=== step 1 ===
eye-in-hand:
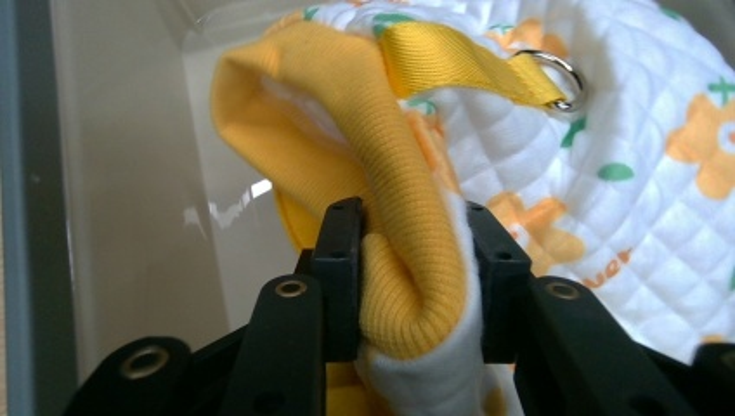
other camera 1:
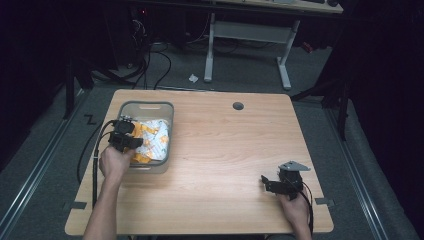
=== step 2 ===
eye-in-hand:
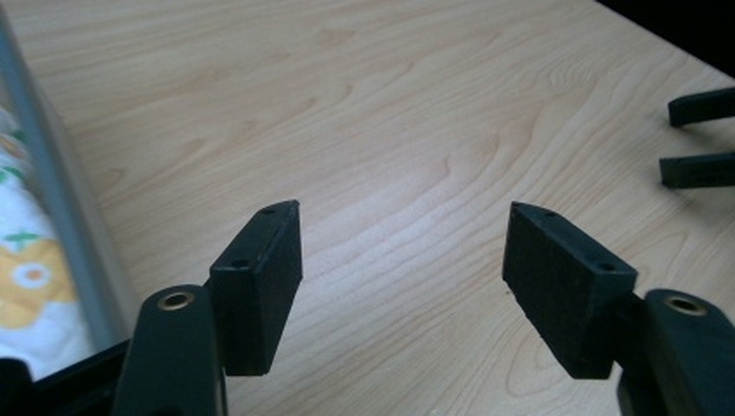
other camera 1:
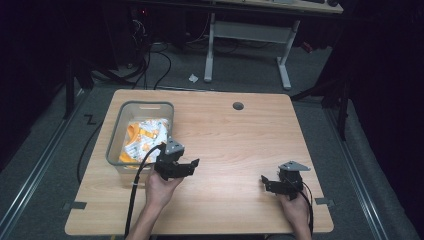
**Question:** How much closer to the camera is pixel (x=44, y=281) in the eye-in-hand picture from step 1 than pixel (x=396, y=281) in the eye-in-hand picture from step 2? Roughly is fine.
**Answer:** 128 mm

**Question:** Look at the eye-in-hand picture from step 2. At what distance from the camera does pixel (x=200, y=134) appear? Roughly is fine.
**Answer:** 247 mm

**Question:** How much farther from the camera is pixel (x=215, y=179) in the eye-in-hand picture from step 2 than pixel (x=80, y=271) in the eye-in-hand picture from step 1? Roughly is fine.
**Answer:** 141 mm

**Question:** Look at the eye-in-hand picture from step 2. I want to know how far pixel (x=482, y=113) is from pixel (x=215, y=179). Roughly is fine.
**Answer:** 201 mm

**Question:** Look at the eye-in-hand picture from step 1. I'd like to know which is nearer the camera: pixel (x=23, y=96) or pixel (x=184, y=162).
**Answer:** pixel (x=23, y=96)

